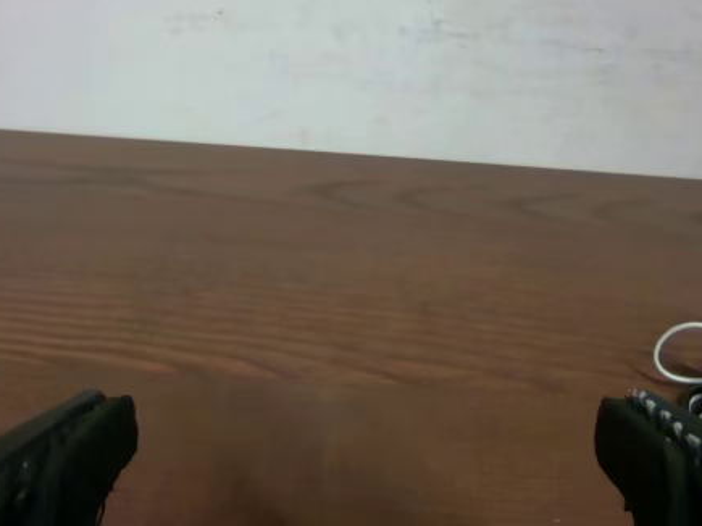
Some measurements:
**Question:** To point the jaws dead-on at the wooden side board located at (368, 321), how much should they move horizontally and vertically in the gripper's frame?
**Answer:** Left by 0.001 m and down by 0.143 m.

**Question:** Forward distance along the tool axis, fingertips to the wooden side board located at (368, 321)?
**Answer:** Around 0.233 m.

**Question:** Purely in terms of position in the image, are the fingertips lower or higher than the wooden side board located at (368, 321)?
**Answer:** Lower.

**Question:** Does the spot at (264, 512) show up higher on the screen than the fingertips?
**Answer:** No.

